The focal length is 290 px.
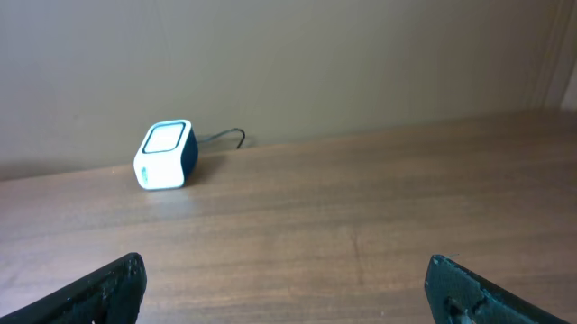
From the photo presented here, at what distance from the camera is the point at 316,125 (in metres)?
0.63

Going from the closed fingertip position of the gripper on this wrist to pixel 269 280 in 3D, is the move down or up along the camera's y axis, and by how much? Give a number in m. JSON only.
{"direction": "down", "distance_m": 0.094}

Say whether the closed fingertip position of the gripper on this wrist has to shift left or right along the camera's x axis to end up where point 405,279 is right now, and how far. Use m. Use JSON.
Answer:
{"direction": "right", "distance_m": 0.120}

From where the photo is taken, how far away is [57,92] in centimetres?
60.4

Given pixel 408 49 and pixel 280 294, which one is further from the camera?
pixel 408 49

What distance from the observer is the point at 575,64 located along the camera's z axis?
0.56 meters

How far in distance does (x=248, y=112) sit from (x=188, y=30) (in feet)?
0.62

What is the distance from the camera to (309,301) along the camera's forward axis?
0.936 feet

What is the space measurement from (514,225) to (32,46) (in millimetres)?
842

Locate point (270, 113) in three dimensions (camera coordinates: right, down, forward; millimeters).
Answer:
(-31, -100, 617)

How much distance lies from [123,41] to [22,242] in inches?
15.09

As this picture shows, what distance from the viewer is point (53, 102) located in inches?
24.14

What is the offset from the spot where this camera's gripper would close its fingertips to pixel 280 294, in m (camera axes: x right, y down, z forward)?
(-0.005, 0.102, 0.203)

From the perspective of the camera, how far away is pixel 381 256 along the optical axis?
321 mm

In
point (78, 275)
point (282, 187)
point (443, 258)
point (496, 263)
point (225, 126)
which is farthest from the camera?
point (225, 126)

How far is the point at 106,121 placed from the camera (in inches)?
24.89

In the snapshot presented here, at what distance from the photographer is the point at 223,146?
0.64m

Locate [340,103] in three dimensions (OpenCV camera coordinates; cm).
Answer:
(11.3, -11.8, 60.5)

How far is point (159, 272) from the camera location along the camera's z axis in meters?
0.35

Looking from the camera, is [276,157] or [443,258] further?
[276,157]

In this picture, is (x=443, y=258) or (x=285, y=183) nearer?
(x=443, y=258)

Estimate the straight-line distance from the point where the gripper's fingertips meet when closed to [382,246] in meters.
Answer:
0.27

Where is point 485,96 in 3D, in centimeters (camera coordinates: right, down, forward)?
(40.7, -13.2, 59.1)

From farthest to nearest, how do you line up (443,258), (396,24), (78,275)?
(396,24) > (78,275) > (443,258)

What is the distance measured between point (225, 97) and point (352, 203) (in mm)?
346

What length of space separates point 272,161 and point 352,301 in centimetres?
32.6

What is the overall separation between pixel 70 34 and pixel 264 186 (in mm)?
475
